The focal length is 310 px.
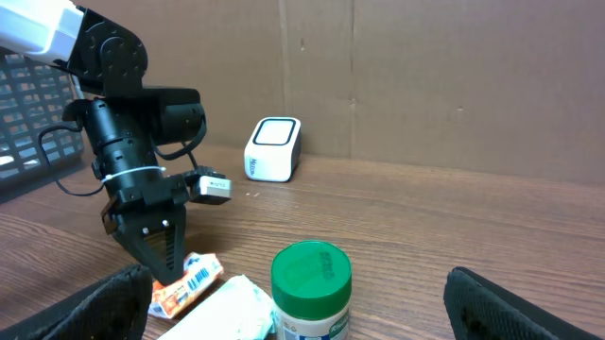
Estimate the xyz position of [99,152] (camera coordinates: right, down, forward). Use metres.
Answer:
(-0.203, -0.016, 0.308)

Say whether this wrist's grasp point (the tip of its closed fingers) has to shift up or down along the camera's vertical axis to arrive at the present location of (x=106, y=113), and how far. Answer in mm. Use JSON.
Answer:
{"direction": "up", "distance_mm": 91}

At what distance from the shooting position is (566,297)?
307 mm

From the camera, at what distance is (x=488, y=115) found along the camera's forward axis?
20.59 inches

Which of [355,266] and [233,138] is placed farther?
[233,138]

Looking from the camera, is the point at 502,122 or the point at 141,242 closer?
the point at 141,242

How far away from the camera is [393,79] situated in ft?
1.84

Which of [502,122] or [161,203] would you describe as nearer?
[161,203]

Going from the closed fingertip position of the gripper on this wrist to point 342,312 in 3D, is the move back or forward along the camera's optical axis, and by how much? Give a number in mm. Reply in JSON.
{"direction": "forward", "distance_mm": 144}

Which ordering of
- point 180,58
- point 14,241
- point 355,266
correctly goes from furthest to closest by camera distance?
1. point 180,58
2. point 14,241
3. point 355,266

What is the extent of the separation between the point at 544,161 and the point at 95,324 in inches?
25.41

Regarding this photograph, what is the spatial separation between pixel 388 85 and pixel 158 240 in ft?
1.51

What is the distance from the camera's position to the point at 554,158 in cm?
51.0

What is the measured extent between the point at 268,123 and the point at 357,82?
19.0cm

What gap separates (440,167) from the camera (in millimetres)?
587

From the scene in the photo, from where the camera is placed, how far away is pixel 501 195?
48.7cm

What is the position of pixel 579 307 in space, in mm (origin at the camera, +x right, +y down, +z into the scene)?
(271, 135, 296)

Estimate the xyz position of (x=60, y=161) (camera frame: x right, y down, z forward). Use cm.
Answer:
(-48.9, -1.4, 62.2)

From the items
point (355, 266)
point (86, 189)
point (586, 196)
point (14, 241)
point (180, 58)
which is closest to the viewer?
point (355, 266)

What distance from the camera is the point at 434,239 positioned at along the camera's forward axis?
399mm

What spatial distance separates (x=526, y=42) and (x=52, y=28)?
59.8cm

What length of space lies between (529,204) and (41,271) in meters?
0.68

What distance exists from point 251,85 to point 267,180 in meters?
0.24

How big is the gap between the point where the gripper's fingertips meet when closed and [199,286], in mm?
258

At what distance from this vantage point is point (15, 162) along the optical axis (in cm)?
54.4

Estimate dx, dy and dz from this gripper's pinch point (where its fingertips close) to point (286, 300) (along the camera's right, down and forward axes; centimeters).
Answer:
(-0.9, 6.4, 13.4)

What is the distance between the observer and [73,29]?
266 millimetres
